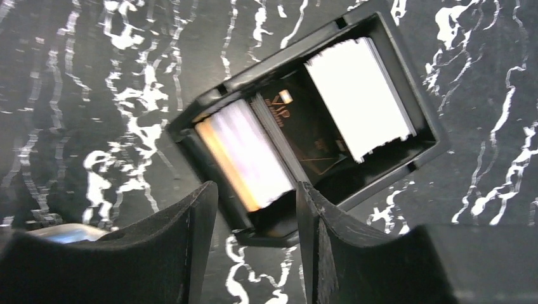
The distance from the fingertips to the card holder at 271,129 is 0.083m.
